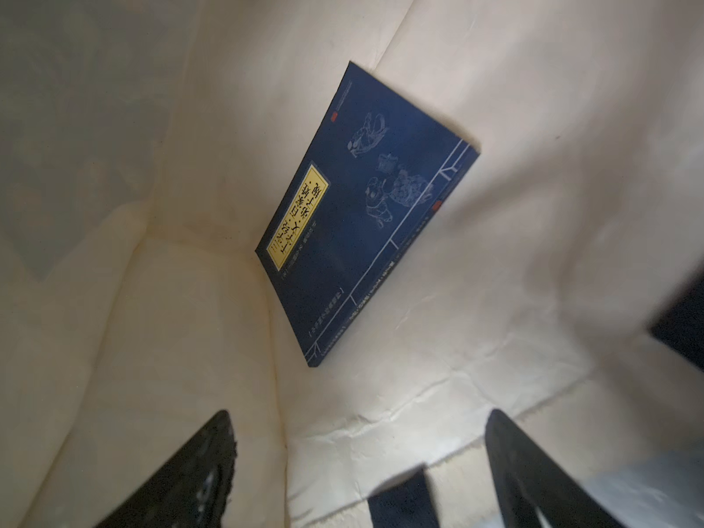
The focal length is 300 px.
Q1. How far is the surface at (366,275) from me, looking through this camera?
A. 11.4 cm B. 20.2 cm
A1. B

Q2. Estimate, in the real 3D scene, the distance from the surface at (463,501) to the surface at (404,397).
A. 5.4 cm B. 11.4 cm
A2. A

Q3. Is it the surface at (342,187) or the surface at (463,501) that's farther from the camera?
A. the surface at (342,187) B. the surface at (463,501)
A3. A

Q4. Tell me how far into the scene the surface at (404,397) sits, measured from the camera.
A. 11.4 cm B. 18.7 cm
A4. B

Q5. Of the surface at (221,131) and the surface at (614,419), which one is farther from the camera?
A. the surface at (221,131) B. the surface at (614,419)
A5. A

